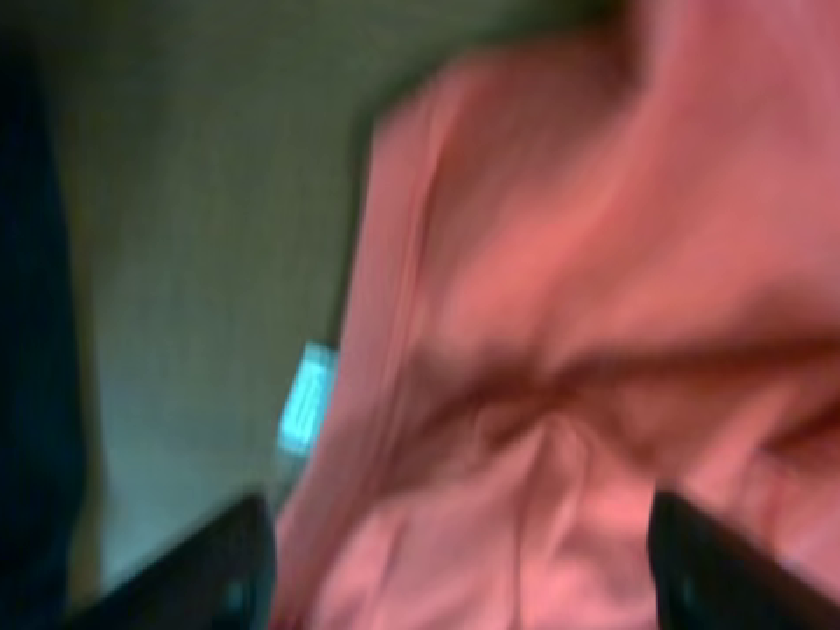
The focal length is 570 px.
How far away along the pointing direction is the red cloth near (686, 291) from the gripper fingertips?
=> Projected onto the approach axis, the distance from the fingertips to the red cloth comes to 13.0 cm.
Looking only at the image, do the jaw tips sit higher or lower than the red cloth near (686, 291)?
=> The jaw tips are lower in the image.
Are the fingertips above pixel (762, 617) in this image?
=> Yes.
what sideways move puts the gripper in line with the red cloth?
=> The arm's lateral step to align the jaws with the red cloth is 8.5 cm right.
